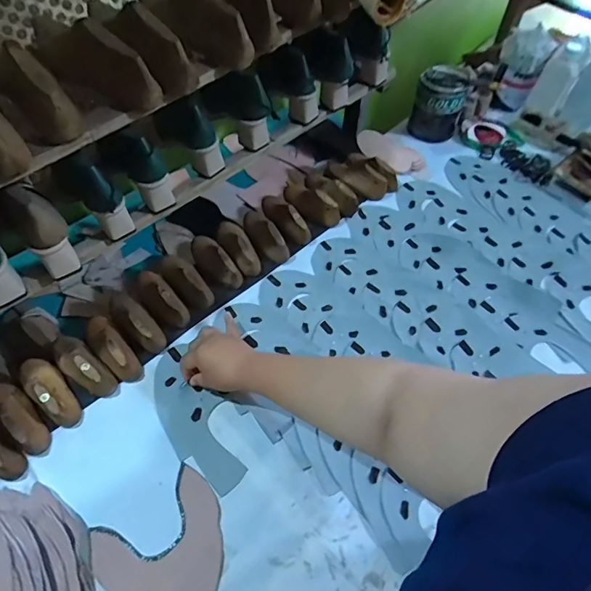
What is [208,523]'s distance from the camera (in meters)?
0.590

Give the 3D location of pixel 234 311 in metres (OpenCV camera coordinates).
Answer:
(-0.108, 0.029, 0.763)

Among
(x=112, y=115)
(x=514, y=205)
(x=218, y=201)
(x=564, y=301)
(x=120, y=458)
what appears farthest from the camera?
(x=218, y=201)

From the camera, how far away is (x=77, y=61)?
0.581 metres

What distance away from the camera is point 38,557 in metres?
0.534

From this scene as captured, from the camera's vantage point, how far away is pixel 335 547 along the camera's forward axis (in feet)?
1.880

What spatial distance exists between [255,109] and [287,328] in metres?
0.411

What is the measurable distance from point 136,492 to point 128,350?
0.213 m

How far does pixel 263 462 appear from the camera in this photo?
63.1 centimetres

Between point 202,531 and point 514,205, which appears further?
point 514,205

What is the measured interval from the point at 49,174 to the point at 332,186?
1.656 ft

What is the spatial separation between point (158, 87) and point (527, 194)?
0.746 meters

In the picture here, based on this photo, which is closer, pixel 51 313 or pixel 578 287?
pixel 578 287

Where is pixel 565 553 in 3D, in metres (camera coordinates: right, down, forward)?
(0.132, 0.127, 0.212)

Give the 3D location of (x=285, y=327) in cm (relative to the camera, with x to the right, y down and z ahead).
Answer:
(-1.7, 5.4, 74.2)

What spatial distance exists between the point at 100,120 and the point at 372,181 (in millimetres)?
525

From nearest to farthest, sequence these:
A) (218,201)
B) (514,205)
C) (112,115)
(112,115)
(514,205)
(218,201)

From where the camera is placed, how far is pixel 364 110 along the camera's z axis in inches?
44.19

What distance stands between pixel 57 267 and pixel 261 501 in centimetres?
45.3

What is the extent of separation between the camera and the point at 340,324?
2.447 ft

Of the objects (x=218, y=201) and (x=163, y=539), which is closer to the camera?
(x=163, y=539)

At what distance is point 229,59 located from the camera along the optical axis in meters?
0.625

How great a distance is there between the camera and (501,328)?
2.444 feet
